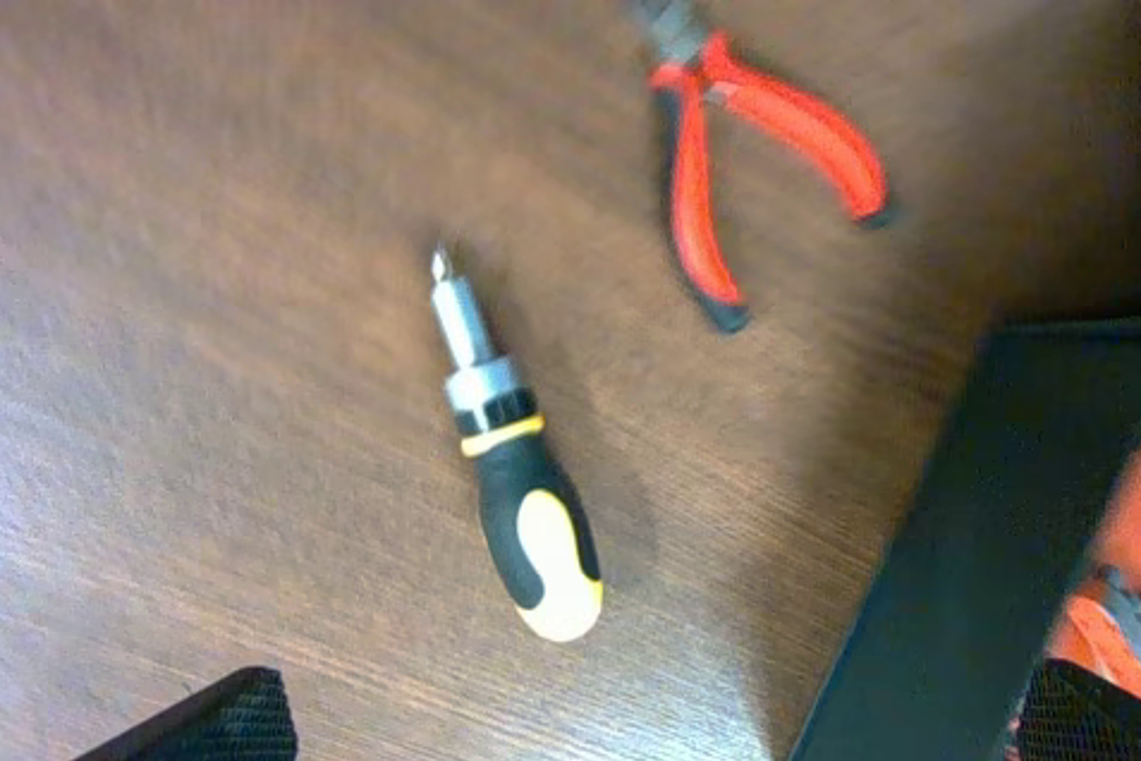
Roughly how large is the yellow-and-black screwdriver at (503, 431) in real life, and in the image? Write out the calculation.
Real size ≈ 12.5 cm
Edge pixels: (441, 244), (572, 637)
Size in pixels = √((572 - 441)² + (637 - 244)²) = 414 px
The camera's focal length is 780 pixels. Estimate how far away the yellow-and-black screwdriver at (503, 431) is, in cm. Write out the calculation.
Depth = focal length · real size / size in pixels = 780 · 12.5 / 414 = 23.6 cm
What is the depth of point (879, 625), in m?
0.27
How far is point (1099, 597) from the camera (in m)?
0.27
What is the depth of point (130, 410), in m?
0.22
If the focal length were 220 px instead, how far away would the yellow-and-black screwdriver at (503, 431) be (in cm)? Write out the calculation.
Depth = focal length · real size / size in pixels = 220 · 12.5 / 414 = 6.6 cm
